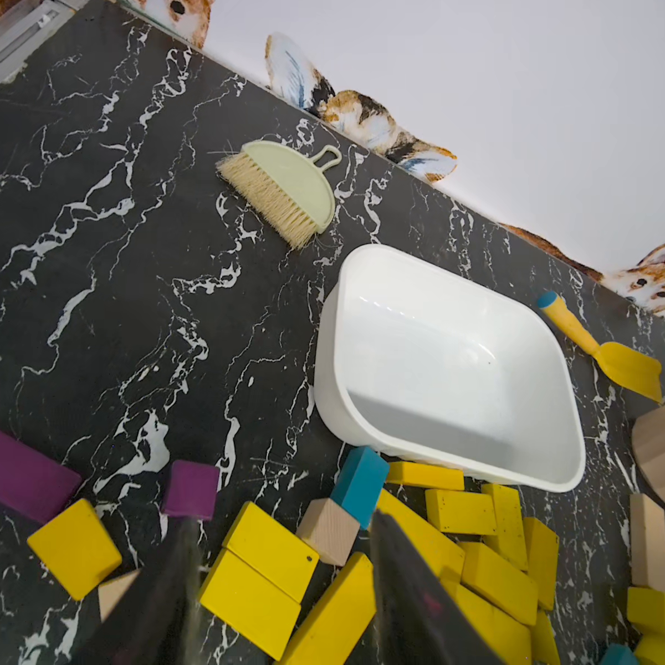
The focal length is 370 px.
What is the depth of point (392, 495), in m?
0.292
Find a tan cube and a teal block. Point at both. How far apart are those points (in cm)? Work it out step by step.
Tan cube: at (326, 530), depth ≈ 25.0 cm
Teal block: at (363, 474), depth ≈ 27.9 cm
Gap in the image plane ≈ 3.9 cm
Depth gap = 27.9 − 25.0 = 2.9 cm
Straight-line distance = √(gap in the image plane² + depth gap²) = √(3.9² + 2.9²) = 4.9 cm
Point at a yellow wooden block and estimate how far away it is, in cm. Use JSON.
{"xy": [241, 597], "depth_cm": 23.0}
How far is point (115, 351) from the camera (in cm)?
27.5
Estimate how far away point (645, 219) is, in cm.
51.2
